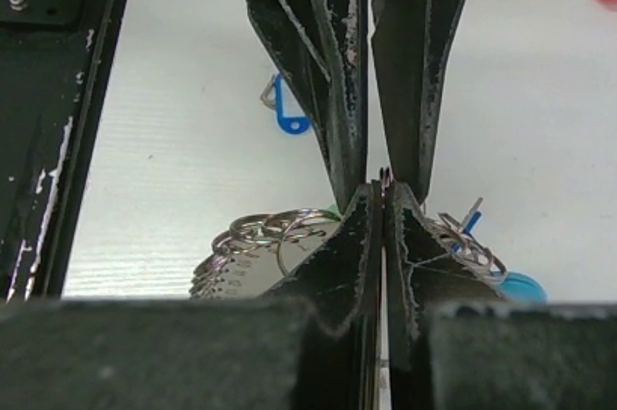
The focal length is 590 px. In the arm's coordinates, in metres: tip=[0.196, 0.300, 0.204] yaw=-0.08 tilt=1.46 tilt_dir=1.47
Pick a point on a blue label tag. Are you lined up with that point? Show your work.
Blue label tag: at (288, 116)
Spot straight below the gripper: (312, 355)
Error right in the picture: about -0.027 m
Error up in the picture: about 0.145 m
Picture right, in the arm's axes = (cos(yaw), sin(yaw)) = (cos(-0.08), sin(-0.08)) = (0.997, -0.080)
Picture up, in the arm's axes = (-sin(yaw), cos(yaw)) = (0.080, 0.997)
Move = error right * picture right + error up * picture up = -0.027 * (0.997, -0.080) + 0.145 * (0.080, 0.997) = (-0.015, 0.147) m
Target = tip + move = (0.196, 0.300) + (-0.015, 0.147) = (0.181, 0.447) m
Distance to move = sqrt((-0.015)^2 + 0.147^2) = 0.148 m
Lined up (within 0.02 m)? 0.148 >= 0.02, so no
